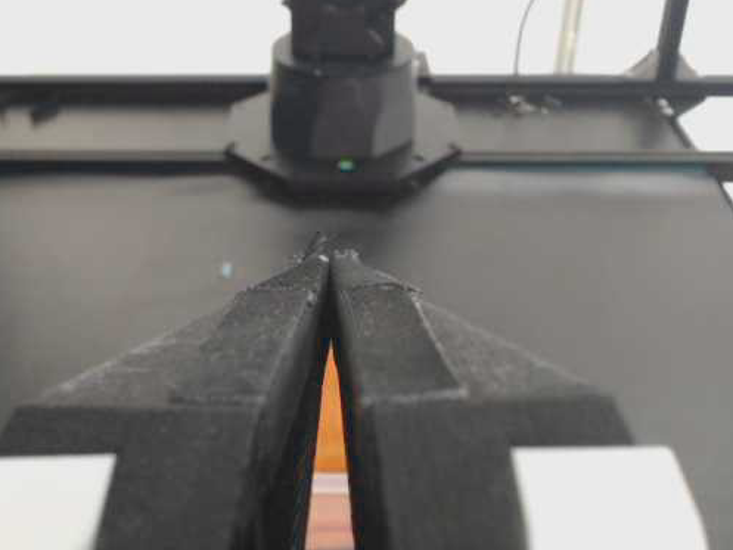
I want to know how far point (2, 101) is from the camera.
Looks like 91.1 cm.
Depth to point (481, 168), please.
Point (481, 168) sits about 81.2 cm away.
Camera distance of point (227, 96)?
Roughly 92.6 cm.
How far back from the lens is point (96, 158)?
80.5 cm from the camera.
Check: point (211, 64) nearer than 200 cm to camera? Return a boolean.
True
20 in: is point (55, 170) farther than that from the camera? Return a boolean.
True
